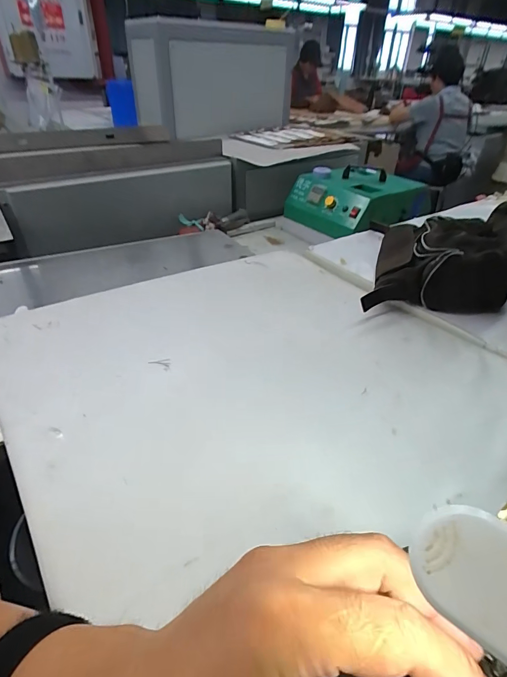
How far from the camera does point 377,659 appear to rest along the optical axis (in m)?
0.123

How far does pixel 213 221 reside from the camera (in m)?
1.195

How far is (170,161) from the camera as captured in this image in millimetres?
1184

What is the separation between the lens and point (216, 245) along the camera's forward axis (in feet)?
3.040

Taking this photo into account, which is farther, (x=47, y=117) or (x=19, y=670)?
(x=47, y=117)

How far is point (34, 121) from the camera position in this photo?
1.687 metres

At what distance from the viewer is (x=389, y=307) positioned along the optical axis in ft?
2.116

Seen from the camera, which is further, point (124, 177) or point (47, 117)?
point (47, 117)

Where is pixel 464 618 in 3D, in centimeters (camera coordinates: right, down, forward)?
(4.3, 5.7, 7.8)

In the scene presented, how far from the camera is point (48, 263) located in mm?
794

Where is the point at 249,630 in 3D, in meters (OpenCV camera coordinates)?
(-0.001, 0.096, 0.127)

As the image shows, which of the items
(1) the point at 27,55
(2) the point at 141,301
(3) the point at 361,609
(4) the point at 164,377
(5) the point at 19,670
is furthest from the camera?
(1) the point at 27,55

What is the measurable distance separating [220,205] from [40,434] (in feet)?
3.658

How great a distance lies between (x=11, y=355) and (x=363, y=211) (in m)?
0.984

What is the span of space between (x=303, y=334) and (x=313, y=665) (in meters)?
0.507

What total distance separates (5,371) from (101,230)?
0.732m

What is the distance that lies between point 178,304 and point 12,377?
0.819ft

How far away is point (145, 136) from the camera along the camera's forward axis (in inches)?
57.18

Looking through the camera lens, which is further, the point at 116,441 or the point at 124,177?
the point at 124,177

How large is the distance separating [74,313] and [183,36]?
5.054 ft

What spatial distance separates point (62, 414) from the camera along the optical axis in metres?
0.438

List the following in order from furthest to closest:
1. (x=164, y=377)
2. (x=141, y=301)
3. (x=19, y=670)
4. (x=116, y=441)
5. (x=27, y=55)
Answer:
(x=27, y=55) → (x=141, y=301) → (x=164, y=377) → (x=116, y=441) → (x=19, y=670)

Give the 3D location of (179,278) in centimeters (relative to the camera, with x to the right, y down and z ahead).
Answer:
(-13.2, -10.8, 69.0)
